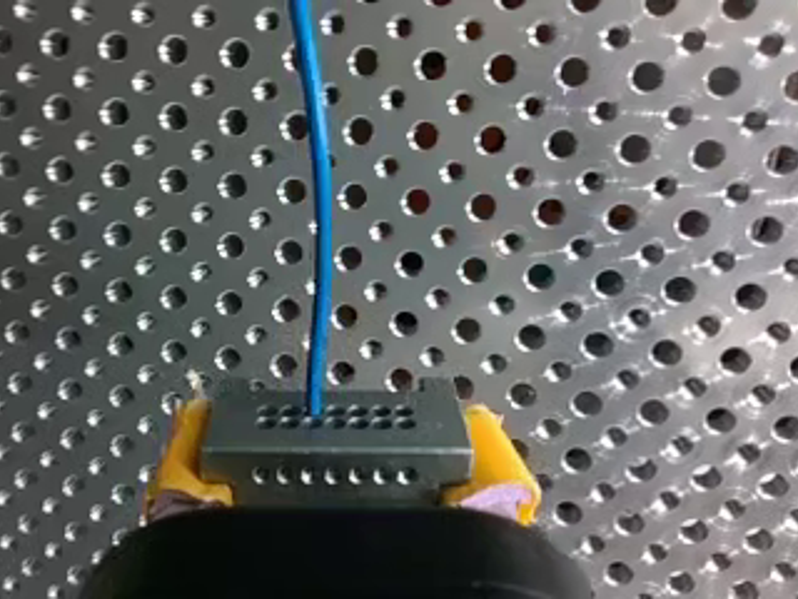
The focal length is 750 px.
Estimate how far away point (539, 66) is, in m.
0.217
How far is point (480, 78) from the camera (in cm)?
22.1
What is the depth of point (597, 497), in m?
0.252
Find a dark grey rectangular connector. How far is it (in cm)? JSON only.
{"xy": [375, 455], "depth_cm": 12.1}
